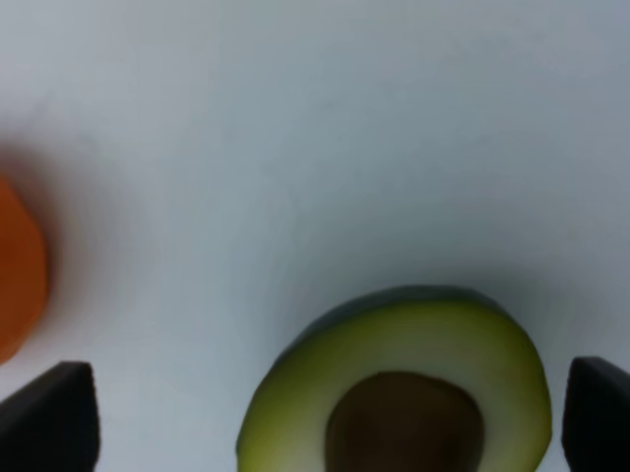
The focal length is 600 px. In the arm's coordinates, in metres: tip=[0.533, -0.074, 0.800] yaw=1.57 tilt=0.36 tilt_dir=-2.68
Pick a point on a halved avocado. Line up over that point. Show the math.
Halved avocado: at (414, 379)
Spot straight below the gripper: (340, 354)
Offset right in the image ≈ 0.018 m
Offset up in the image ≈ -0.005 m
Image right, in the arm's axes = (cos(yaw), sin(yaw)) = (cos(1.57), sin(1.57)) = (0.001, 1.000)
Image up, in the arm's axes = (-sin(yaw), cos(yaw)) = (-1.000, 0.001)
Move = offset right × image right + offset up × image up = 0.018 × (0.001, 1.000) + (-0.005) × (-1.000, 0.001) = (0.005, 0.018) m
Target = tip + move = (0.533, -0.074) + (0.005, 0.018) = (0.538, -0.056) m
Distance to move = √(0.005² + 0.018²) = 0.019 m
Already lined up (within 0.02 m)? 0.019 < 0.02, so yes
